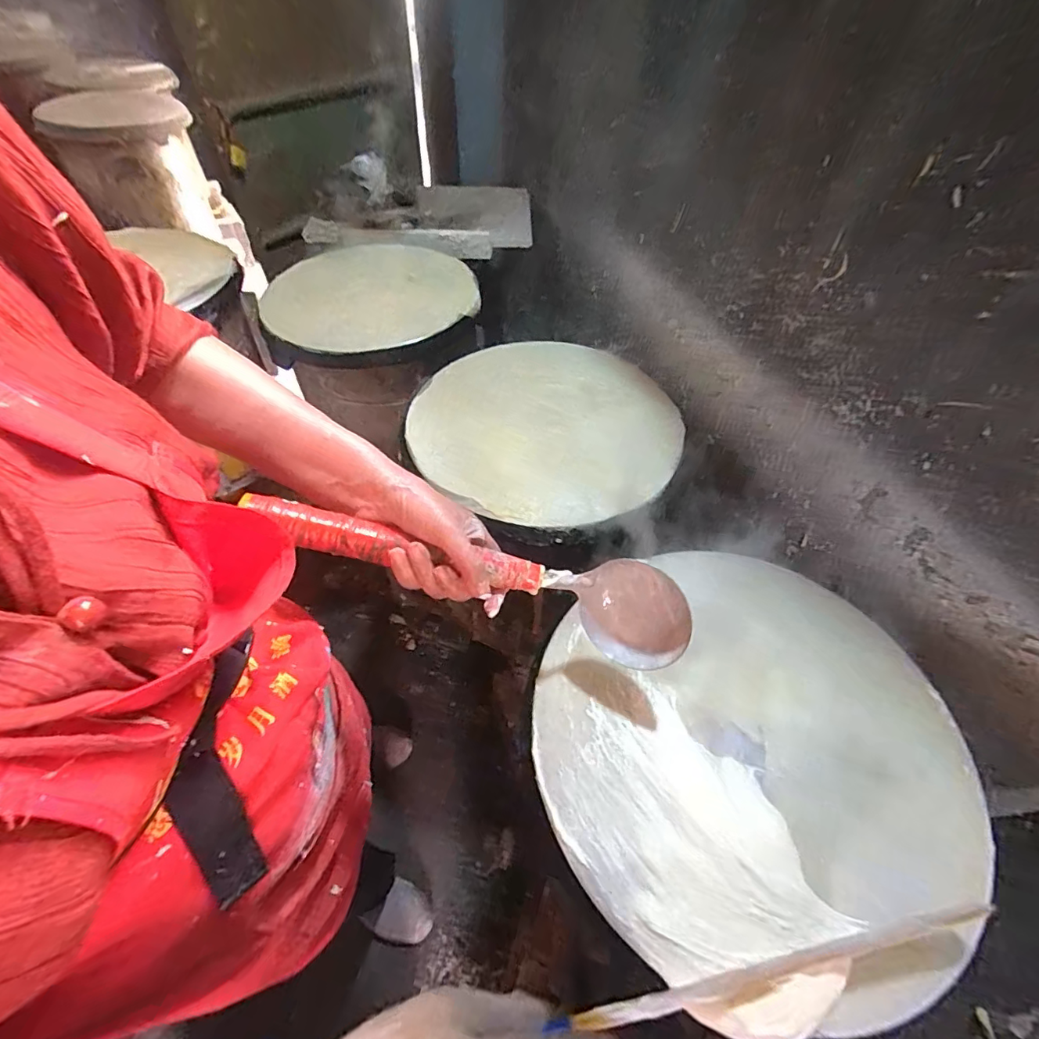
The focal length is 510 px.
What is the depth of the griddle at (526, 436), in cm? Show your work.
Endpoints: (403, 434), (684, 434)
True size ≈ 41.0 cm
Apparent size = 684 - 403 = 281 px
Distance from the camera = focal length · true size / apparent size = 510 · 41.0 / 281 = 74.4 cm
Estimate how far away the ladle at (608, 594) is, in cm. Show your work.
Endpoints: (247, 494), (683, 654)
True size ≈ 36.7 cm
Apparent size = √((683 - 247)² + (654 - 494)²) = 464 px
Distance from the camera = focal length · true size / apparent size = 510 · 36.7 / 464 = 40.3 cm
